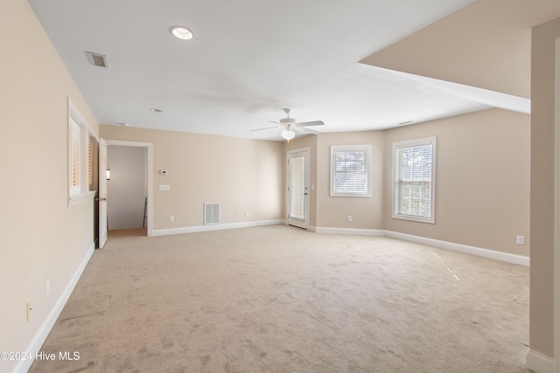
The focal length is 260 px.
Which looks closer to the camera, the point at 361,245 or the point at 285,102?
the point at 285,102

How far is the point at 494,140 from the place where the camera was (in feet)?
14.5

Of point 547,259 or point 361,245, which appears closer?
point 547,259

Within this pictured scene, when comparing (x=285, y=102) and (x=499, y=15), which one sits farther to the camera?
(x=285, y=102)

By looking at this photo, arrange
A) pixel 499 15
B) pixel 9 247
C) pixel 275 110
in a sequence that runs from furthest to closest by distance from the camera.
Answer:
pixel 275 110 → pixel 499 15 → pixel 9 247

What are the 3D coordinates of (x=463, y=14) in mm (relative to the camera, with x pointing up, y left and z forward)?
(1256, -1335, 1928)

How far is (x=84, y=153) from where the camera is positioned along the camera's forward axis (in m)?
4.14

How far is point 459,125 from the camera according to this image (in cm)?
489

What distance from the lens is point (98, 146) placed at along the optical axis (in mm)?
5320

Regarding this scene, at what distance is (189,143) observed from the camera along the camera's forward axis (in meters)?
6.62

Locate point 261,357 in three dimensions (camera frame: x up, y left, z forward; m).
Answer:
(-1.24, 0.14, 1.91)

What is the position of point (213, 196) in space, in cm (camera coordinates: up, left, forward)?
(-25, 175, 700)

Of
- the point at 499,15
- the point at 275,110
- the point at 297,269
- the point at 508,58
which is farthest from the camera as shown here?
the point at 275,110

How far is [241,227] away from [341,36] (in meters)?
5.88

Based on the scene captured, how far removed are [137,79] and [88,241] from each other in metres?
2.88

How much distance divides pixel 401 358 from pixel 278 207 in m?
6.32

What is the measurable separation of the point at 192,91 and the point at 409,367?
150 inches

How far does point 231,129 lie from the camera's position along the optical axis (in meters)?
6.32

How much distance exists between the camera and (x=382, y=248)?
5.12 m

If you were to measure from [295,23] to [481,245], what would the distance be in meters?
4.81

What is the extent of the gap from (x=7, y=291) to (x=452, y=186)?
6.00 meters

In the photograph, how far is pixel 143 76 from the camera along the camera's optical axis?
3.16m

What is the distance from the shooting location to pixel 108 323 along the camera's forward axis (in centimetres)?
237
